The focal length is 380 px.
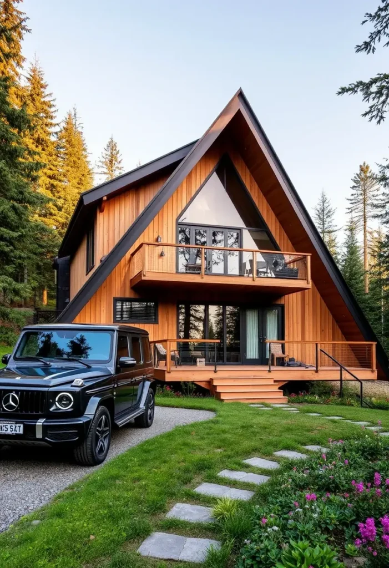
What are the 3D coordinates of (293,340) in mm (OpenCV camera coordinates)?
(3861, 2202, 14766)

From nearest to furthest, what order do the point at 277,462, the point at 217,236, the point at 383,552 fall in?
the point at 383,552 < the point at 277,462 < the point at 217,236

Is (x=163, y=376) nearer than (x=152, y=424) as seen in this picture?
No

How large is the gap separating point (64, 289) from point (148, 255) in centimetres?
970

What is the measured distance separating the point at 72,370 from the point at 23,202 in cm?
1234

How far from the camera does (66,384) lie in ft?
15.5

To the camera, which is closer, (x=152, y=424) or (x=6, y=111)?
(x=152, y=424)

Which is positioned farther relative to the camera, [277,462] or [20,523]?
[277,462]

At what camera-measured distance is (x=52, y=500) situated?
3.77 metres

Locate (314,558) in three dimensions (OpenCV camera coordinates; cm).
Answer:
(70, 159, 219)

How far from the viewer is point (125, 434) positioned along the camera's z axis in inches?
261

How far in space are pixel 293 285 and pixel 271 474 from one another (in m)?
9.50

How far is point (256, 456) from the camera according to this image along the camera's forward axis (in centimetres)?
514

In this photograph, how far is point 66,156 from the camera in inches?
1438

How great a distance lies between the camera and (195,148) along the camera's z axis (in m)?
12.8

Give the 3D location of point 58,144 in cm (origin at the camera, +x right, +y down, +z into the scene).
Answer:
(-1288, -1322, 3578)

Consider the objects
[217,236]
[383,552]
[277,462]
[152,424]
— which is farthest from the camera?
[217,236]

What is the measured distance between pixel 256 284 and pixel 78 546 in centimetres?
1065

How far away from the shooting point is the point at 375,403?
1104 centimetres

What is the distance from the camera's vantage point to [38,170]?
54.3 ft

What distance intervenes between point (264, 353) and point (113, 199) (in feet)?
26.5

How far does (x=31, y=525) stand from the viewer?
10.4 feet

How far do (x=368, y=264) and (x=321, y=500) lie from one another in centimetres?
3572
